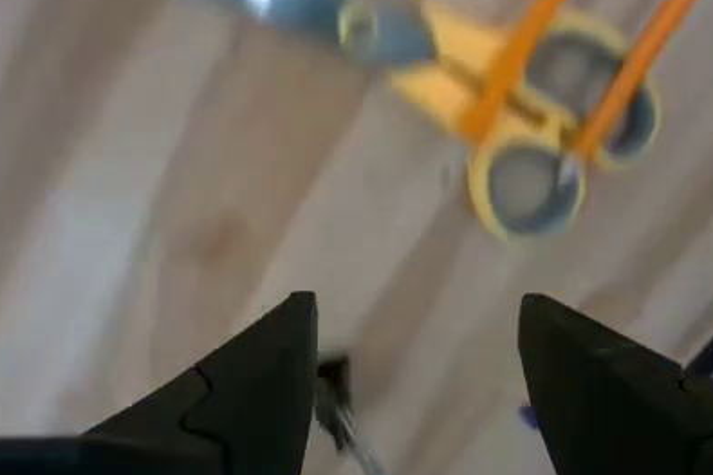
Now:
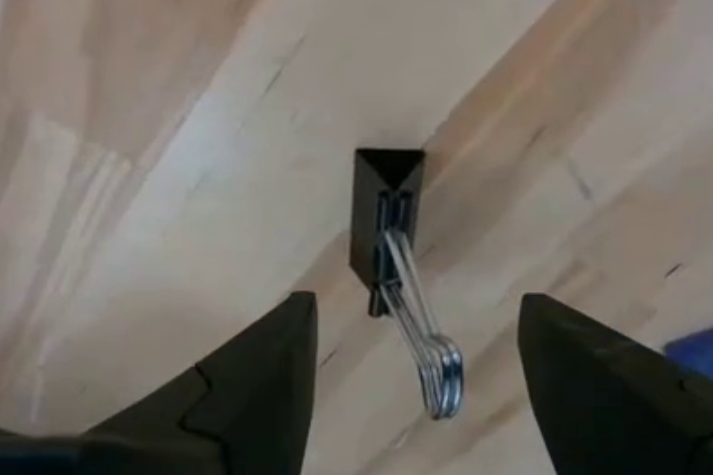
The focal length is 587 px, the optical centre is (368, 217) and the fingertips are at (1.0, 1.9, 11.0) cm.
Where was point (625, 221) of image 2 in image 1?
[465, 359]
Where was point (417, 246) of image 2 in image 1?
[355, 412]
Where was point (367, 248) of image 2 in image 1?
[325, 409]
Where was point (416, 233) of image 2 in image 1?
[352, 407]
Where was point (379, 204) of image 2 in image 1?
[329, 392]
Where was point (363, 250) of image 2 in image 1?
[323, 410]
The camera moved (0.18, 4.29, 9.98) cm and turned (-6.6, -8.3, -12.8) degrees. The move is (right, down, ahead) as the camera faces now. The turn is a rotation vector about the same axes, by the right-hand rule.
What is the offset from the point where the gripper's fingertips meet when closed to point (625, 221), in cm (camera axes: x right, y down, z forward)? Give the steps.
Same point in image 1: (465, 359)
Lens distortion: small
With the camera's turn undone = (465, 359) rotated by (6.6, 8.3, 12.8) degrees = (524, 320)
Parallax in x = 524 − 625 = -101 px
Pixels from centre = 524 − 368 = 156 px
Depth = (focal length × move right − pixels from centre × move ahead) / parallax = (587 × 0.18 − 156 × 9.98) / (-101) = (105.66 − 1556.88) / (-101) = -1451.22 / (-101) = 14.4 cm
Right of the camera = (x − centre x) × depth / focal length = (625 − 368) × 14.4 / 587 = 6.3 cm
Down from the camera = (y − centre y) × depth / focal length = (221 − 217) × 14.4 / 587 = 0.1 cm
Offset = (right, down, depth) − fingertips = (6.3, 0.1, 14.4) − (1.0, 1.9, 11.0) = (5.3, -1.8, 3.4) cm
Would closing now pinch that exact spot? no
